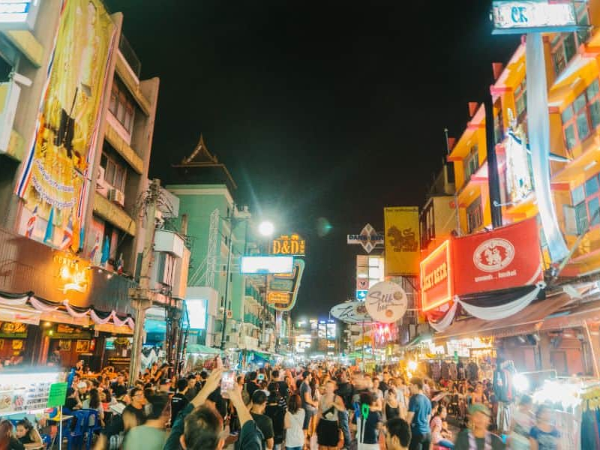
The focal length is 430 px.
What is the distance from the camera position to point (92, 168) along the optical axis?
746 inches

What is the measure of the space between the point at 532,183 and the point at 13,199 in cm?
1705

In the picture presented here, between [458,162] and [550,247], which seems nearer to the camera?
[550,247]

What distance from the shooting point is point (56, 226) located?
639 inches

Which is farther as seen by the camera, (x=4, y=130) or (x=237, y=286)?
(x=237, y=286)

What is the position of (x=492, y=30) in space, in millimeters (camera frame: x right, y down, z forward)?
(5019, -5075, 11239)

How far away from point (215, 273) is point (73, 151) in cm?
2883

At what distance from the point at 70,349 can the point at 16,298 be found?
462 inches

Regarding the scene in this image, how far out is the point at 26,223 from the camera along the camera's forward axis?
565 inches

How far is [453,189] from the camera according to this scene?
27.4 metres

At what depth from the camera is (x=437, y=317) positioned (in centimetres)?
1552

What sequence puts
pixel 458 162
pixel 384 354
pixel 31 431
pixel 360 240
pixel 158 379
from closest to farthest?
pixel 31 431, pixel 158 379, pixel 458 162, pixel 360 240, pixel 384 354

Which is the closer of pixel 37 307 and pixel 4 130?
pixel 4 130

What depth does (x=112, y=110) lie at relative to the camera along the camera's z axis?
22.9 metres

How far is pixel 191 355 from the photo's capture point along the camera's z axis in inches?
1272

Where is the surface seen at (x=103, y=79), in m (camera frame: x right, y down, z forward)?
(-8.88, -6.58, 19.56)

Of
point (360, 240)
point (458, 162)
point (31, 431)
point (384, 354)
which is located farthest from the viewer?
point (384, 354)

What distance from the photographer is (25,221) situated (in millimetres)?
14236

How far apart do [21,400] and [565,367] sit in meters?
14.9

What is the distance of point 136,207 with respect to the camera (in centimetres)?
2468

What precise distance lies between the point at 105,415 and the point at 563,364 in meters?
13.9

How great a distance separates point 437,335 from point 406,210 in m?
12.8

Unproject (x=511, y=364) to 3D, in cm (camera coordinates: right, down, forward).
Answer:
(646, 428, 1318)
